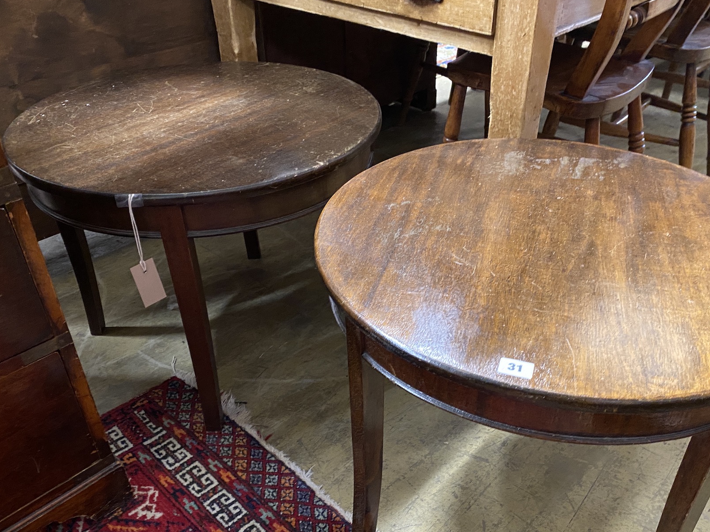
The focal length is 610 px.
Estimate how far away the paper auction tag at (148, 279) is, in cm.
127.4
